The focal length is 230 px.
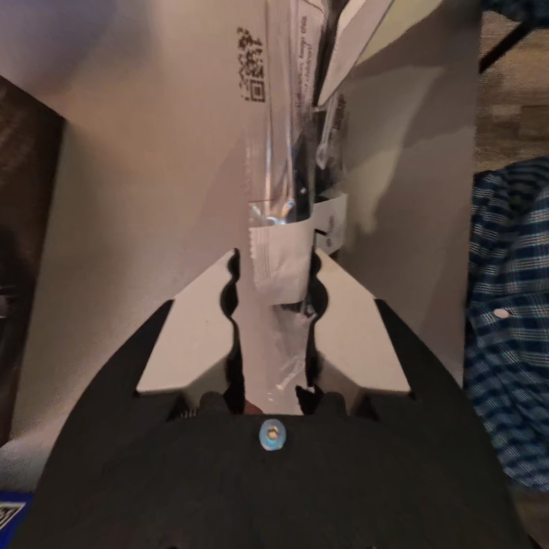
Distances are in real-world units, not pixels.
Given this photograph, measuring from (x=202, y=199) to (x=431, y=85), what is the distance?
0.275 m

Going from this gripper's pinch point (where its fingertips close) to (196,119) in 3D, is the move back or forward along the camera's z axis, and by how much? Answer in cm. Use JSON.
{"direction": "forward", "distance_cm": 9.6}

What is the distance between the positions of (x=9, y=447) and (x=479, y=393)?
1.904ft

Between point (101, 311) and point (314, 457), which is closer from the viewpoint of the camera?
point (314, 457)

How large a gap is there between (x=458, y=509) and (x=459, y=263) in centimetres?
29.5

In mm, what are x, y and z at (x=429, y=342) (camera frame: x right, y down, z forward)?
(185, 82, 275)

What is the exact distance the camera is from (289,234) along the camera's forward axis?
103 mm

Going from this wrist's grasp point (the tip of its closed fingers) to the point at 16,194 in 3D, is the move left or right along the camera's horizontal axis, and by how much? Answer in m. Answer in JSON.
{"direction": "left", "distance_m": 0.243}

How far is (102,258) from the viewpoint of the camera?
259 millimetres

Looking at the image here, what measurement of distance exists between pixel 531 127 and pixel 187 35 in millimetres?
1386

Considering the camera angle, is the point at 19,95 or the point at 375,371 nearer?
the point at 375,371

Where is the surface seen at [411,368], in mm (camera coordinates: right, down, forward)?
(39, 27, 66)

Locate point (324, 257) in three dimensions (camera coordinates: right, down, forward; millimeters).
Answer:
(26, -9, 120)

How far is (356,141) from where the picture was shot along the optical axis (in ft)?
0.826

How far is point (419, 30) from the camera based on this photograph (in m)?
0.241

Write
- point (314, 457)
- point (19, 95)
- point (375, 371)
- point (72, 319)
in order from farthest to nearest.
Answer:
point (72, 319) → point (19, 95) → point (375, 371) → point (314, 457)

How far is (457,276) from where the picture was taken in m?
0.267

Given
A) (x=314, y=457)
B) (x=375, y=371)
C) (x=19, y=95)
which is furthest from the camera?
(x=19, y=95)

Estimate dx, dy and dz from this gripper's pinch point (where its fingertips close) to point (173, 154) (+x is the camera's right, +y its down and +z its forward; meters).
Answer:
(-0.109, -0.115, 0.099)

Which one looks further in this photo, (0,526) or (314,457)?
(0,526)

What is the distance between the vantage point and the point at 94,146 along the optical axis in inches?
9.77

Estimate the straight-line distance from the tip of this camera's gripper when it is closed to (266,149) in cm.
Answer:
7.0

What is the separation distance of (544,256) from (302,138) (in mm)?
244

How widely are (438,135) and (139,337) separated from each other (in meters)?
0.333

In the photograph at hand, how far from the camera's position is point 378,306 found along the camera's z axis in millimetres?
89

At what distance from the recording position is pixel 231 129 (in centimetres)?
24.9

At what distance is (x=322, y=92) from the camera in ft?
0.340
